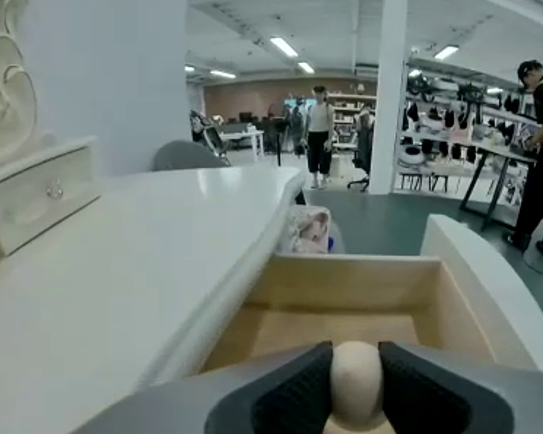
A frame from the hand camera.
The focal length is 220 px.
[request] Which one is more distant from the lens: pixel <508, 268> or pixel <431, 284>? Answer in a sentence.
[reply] From the camera's viewpoint, the farther of pixel <508, 268> and pixel <431, 284> is pixel <431, 284>.
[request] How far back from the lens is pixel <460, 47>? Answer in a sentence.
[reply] Pixel <460, 47> appears at a camera distance of 2449 mm.
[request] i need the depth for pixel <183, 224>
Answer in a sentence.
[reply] The camera is separated from pixel <183, 224> by 208 mm.
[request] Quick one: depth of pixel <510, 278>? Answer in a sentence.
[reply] By my estimate, pixel <510, 278> is 111 mm from the camera.
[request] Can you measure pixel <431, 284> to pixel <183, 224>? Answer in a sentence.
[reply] Going straight from pixel <431, 284> to pixel <183, 224> covers 270 mm.
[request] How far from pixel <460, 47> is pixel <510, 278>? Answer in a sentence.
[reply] Between pixel <510, 278> and pixel <460, 47>, the distance is 4921 mm.
